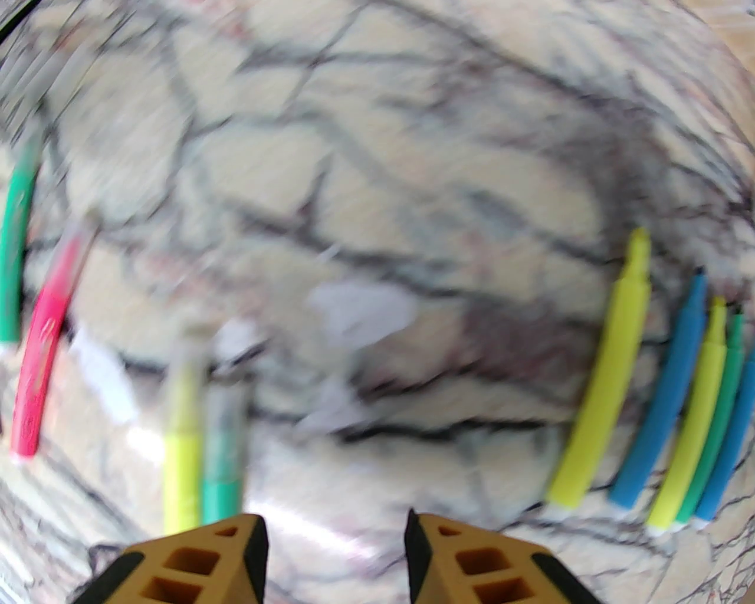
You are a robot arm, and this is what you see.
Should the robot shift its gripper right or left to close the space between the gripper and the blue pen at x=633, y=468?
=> right
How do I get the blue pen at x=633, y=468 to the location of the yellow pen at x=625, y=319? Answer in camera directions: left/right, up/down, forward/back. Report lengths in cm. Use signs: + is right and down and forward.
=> [-1.4, -6.3, 0.3]
